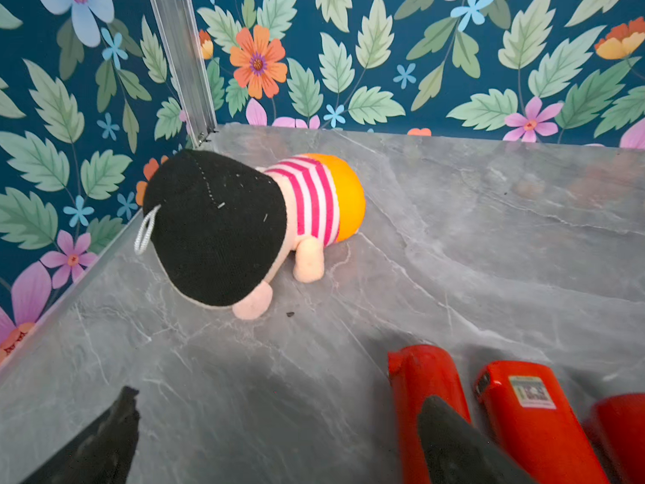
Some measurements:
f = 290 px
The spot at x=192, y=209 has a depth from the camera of 6in.
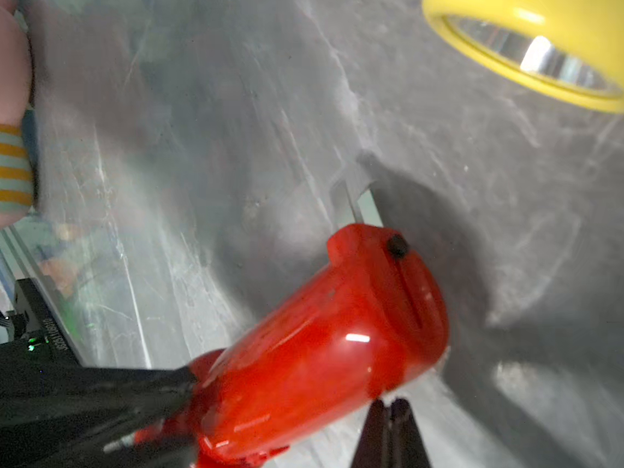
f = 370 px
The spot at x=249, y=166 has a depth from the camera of 6in.
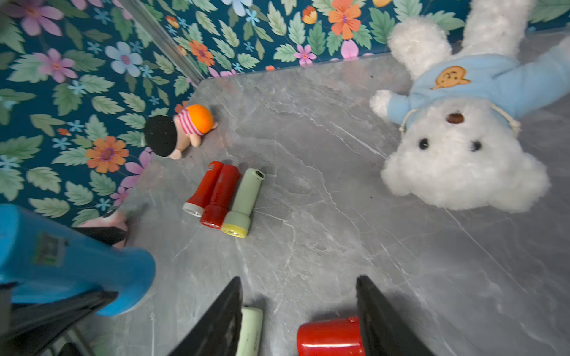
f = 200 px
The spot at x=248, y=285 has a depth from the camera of 13in.
